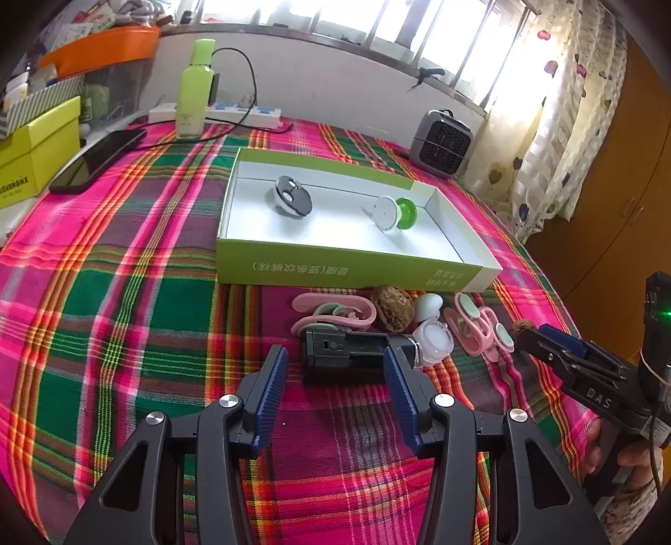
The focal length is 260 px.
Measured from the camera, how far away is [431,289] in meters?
0.20

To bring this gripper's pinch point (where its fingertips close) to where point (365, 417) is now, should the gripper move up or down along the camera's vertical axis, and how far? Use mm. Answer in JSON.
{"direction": "down", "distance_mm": 35}

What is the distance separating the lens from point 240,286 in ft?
0.51

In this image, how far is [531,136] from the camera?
49.6 centimetres

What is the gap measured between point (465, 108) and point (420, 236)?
2.087ft

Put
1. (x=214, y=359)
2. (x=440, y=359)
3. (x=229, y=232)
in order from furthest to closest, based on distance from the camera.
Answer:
(x=229, y=232)
(x=440, y=359)
(x=214, y=359)

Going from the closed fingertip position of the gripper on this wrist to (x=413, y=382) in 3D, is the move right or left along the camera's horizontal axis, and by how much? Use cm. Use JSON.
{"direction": "right", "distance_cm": 2.9}

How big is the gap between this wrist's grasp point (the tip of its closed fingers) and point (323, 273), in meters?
0.05

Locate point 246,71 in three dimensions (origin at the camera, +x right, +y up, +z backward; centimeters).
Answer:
(-20.3, 48.8, -41.5)

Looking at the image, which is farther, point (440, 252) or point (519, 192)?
point (519, 192)

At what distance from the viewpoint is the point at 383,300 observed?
0.497 feet

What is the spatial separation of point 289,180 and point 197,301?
13.8 cm

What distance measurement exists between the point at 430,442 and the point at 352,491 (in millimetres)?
63

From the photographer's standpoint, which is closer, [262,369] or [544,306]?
[262,369]

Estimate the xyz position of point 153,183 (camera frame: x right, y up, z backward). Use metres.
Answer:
(-0.181, 0.101, -0.196)

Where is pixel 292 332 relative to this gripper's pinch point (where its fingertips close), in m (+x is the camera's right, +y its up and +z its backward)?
(-0.023, 0.009, -0.006)

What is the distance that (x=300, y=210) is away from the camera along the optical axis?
0.21 meters

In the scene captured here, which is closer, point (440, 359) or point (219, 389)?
point (219, 389)

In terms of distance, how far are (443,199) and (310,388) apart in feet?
0.87

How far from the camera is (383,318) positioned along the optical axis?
15.2 centimetres

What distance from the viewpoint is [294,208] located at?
0.20 meters

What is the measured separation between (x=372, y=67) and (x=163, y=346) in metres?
0.69

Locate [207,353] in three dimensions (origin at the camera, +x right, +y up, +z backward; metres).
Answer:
(-0.067, -0.036, -0.120)

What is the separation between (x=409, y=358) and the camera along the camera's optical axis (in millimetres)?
133

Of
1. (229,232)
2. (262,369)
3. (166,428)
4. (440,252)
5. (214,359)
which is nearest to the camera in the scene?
(166,428)

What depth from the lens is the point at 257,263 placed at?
14.2 centimetres

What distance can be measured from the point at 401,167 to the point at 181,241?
39.8 cm
